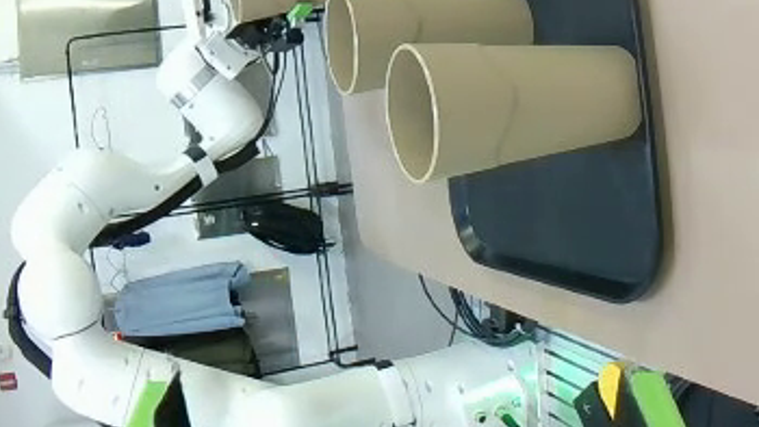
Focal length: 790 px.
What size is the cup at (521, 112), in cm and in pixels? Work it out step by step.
Actual span ≈ 17.0 cm
Opposite edges: (387, 112), (640, 112)
Span in pixels = 640 - 387 = 253 px
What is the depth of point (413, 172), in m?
0.50
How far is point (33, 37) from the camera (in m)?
3.99
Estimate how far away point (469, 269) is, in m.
0.83
